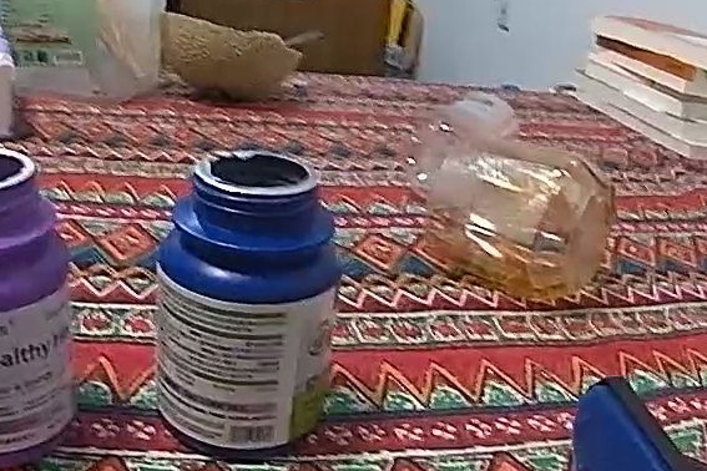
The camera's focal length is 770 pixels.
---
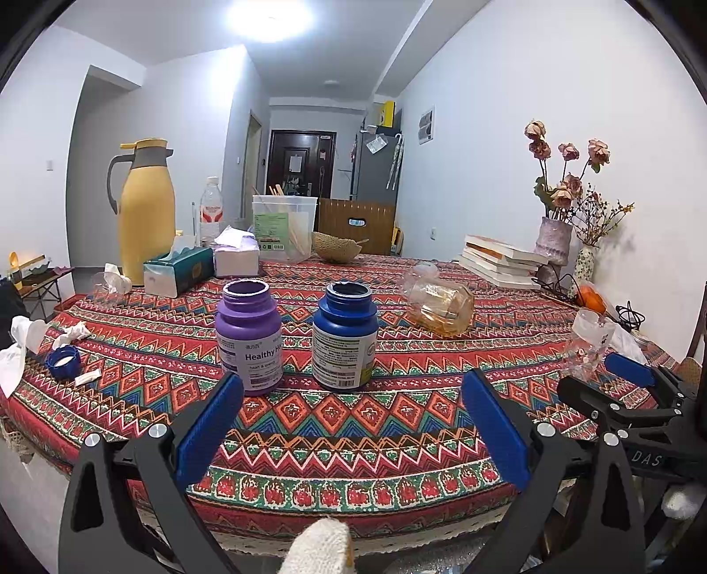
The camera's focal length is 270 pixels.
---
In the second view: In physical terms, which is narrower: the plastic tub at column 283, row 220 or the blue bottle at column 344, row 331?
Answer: the blue bottle
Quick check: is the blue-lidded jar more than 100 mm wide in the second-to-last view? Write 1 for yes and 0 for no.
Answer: 0
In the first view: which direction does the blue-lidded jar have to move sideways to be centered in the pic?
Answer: right
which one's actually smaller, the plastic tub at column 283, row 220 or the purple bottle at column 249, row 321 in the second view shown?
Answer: the purple bottle
